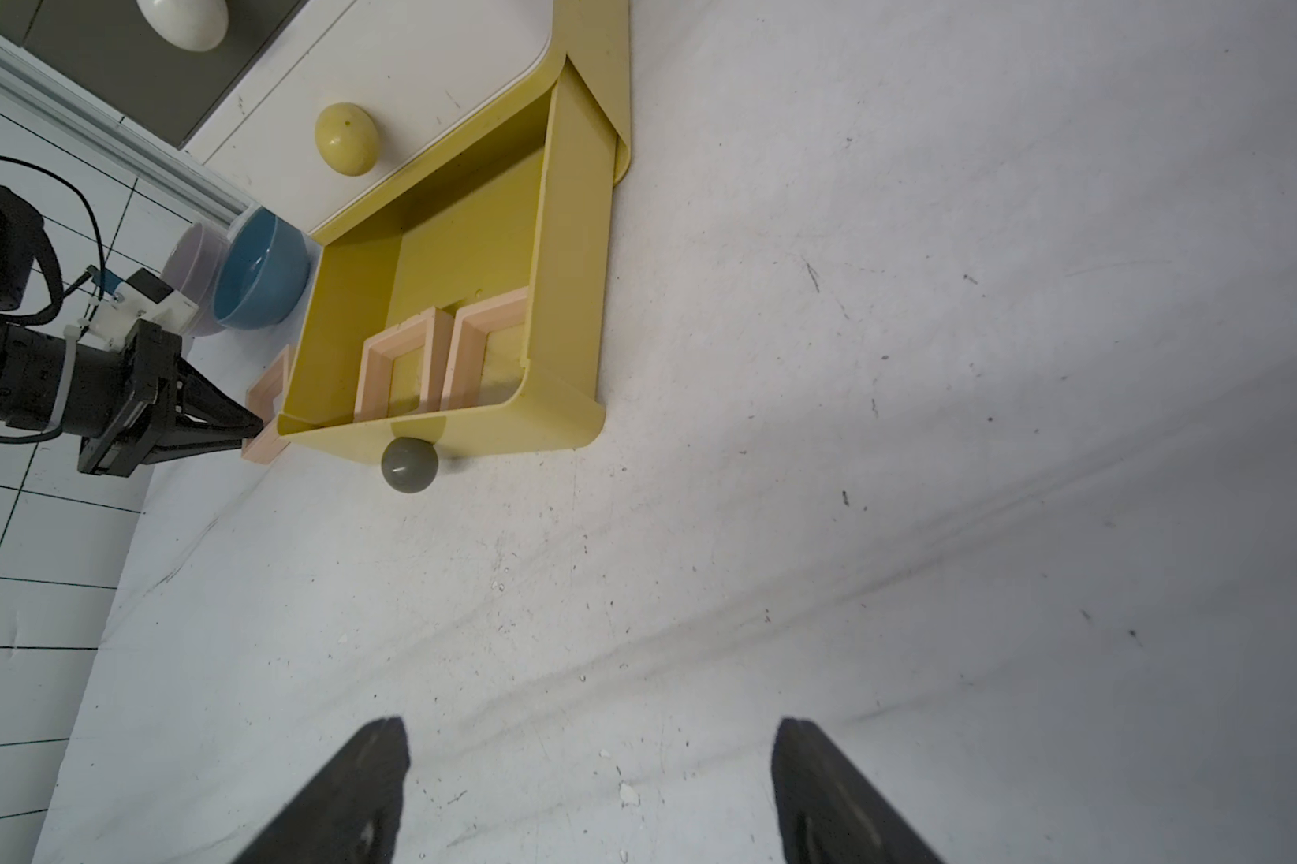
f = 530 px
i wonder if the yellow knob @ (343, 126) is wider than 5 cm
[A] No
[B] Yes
A

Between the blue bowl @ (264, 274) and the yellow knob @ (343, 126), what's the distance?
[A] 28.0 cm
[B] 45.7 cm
A

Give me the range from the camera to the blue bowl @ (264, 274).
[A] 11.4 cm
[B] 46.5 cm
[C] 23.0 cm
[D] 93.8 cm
B

